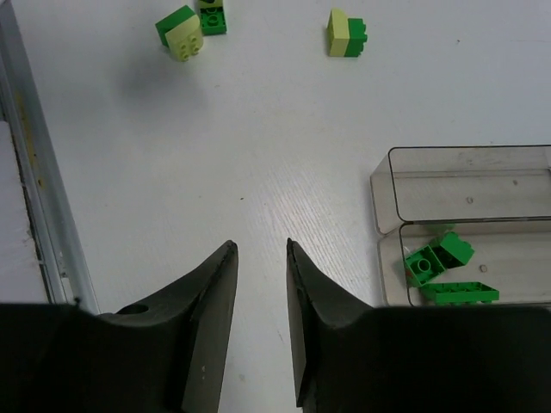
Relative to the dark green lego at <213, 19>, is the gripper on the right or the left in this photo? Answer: right
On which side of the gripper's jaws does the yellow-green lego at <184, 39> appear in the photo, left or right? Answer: left
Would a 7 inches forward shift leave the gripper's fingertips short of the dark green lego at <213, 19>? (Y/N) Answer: Y
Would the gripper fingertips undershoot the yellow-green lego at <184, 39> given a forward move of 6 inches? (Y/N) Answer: Y
